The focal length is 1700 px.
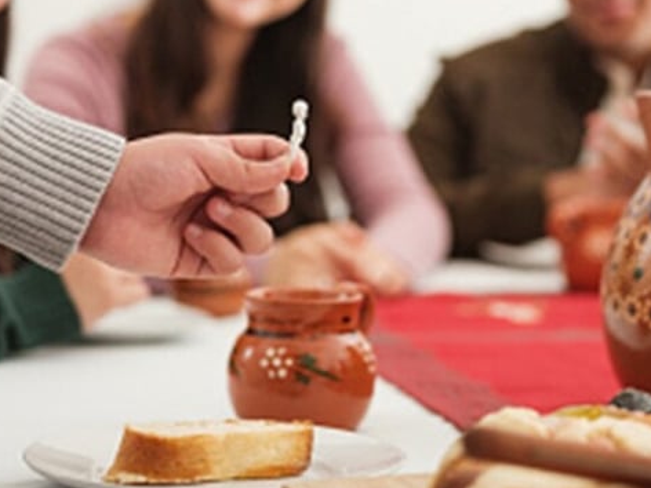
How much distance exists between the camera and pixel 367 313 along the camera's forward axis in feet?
4.48

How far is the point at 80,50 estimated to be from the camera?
8.92ft

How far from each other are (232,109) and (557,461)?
2139mm

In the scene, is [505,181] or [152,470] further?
[505,181]

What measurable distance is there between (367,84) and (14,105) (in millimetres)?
1935

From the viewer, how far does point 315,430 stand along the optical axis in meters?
1.16

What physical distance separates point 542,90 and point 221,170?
2.29 metres

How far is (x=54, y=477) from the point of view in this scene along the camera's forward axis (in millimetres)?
1045

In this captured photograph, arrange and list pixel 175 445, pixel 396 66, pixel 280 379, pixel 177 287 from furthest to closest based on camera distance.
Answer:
pixel 396 66
pixel 177 287
pixel 280 379
pixel 175 445

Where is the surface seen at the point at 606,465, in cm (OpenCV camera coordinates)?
(12, 9, 72)

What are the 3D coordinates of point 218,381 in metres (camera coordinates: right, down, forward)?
(-0.10, 0.13, 1.59)

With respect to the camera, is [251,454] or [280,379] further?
[280,379]

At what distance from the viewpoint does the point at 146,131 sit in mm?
2695

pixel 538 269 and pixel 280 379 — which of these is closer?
pixel 280 379

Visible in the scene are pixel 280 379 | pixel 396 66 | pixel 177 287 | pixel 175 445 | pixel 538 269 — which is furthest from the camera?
pixel 396 66

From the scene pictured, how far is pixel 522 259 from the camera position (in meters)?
2.91

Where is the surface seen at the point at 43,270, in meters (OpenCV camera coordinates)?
(-0.29, 0.03, 1.76)

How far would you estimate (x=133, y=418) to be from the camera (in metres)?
1.40

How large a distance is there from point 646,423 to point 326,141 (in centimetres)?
201

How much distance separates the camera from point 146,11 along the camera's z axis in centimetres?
281

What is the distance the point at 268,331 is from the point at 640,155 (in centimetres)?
141

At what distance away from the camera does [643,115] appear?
4.44 feet

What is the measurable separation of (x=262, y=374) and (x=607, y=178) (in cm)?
147
